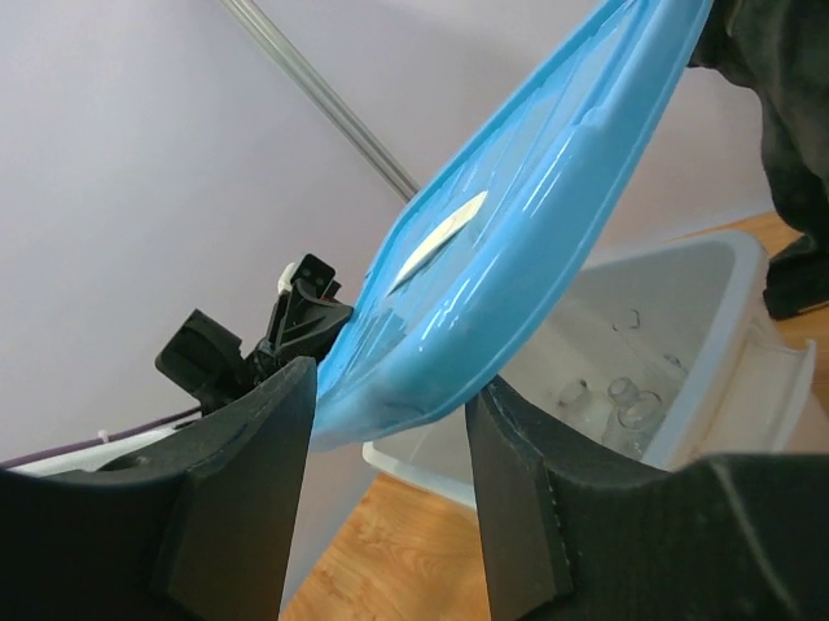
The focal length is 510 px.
[INFO] fingertip approach offset of the blue lid at (586, 113): 1.5 inches
[INFO] the blue lid at (586, 113) left/right of gripper: right
